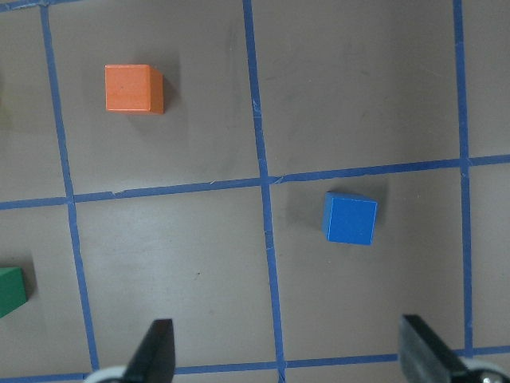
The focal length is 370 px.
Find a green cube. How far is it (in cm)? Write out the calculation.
Location: (13, 295)
Edge pixels: (13, 267), (13, 309)
Apparent size = 309 - 267 = 42 px
True size: about 5.2 cm
Distance = focal length * true size / apparent size = 370 * 5.2 / 42 = 45.8 cm
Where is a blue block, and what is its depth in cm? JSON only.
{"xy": [349, 213], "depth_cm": 39.5}
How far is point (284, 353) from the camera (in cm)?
47.5
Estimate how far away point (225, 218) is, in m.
0.457
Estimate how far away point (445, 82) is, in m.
0.425
